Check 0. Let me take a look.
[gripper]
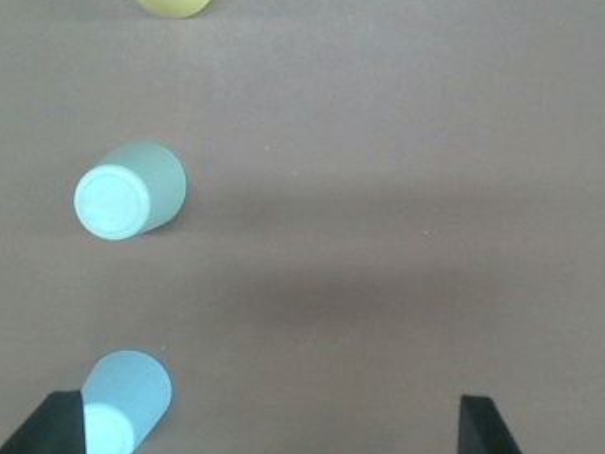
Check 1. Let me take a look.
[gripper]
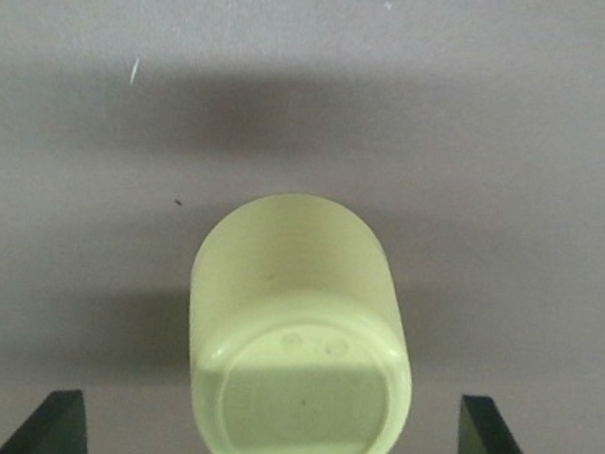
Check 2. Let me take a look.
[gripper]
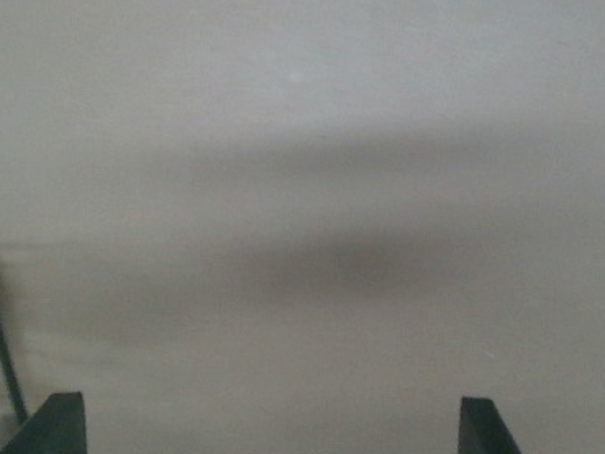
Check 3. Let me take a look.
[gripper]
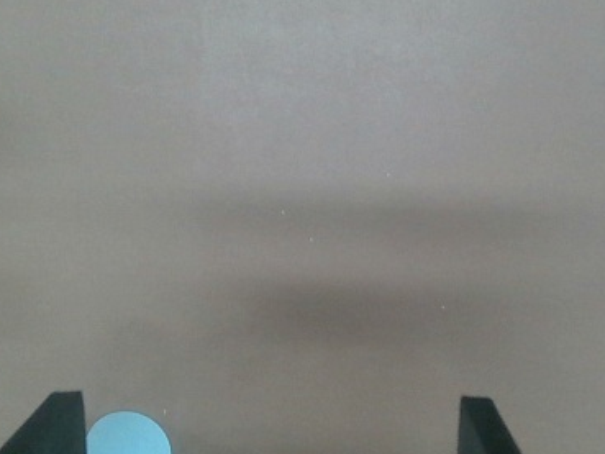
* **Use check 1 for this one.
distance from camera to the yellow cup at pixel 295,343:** 16 cm.
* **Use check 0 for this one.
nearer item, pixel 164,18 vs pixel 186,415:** Pixel 164,18.
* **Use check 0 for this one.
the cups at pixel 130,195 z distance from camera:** 46 cm.
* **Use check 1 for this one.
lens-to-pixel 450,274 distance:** 25 cm.
